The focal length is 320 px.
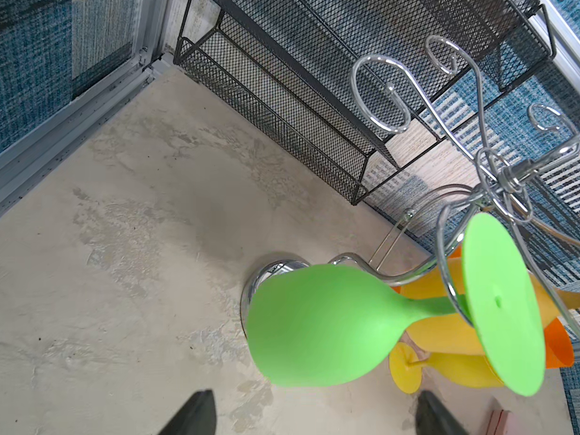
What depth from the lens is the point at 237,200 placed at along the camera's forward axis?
0.495m

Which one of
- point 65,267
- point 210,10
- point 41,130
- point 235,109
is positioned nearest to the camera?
point 65,267

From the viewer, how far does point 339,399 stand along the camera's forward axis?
1.401 feet

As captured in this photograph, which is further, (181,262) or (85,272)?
(181,262)

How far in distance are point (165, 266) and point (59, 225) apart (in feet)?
0.374

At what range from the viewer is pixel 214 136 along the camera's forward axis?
0.529 metres

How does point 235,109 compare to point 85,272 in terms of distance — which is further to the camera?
point 235,109

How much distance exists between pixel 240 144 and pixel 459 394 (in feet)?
1.874

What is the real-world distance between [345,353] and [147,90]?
0.476m

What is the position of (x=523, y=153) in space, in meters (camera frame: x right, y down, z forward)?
(0.393, -0.101, 0.500)

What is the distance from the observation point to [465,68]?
0.412m

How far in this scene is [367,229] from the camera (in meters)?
0.613

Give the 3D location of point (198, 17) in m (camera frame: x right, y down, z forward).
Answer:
(-0.137, -0.288, 0.510)

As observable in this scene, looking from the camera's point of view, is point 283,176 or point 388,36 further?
point 283,176

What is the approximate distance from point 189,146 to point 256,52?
0.177m

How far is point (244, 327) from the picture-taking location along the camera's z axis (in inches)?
16.24

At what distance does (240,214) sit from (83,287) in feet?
0.688

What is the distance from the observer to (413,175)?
1.964ft

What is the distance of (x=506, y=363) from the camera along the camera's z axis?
11.9 cm

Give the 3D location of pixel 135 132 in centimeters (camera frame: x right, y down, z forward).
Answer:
(-21.2, -10.9, 46.3)

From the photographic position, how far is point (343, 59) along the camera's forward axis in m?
0.499

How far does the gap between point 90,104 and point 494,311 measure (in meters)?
0.539

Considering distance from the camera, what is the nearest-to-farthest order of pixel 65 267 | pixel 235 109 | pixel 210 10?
pixel 65 267, pixel 210 10, pixel 235 109
